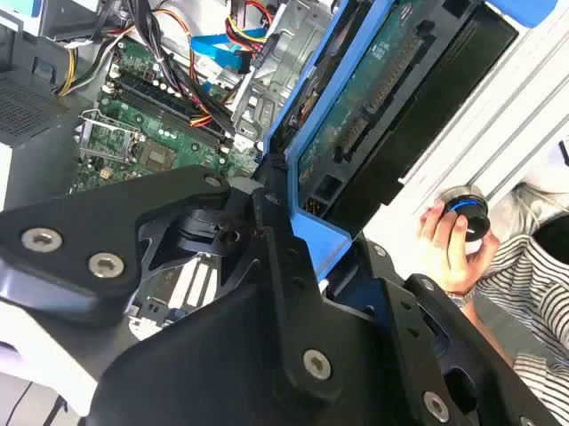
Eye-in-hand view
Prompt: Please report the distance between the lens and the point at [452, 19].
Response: About 8.9 centimetres from the camera.

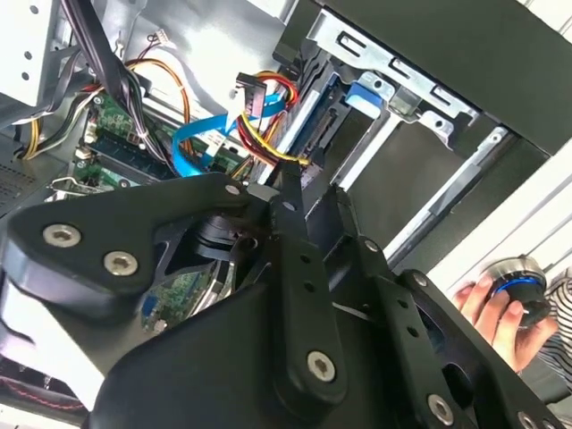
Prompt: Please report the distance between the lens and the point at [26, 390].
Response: About 30.8 centimetres from the camera.

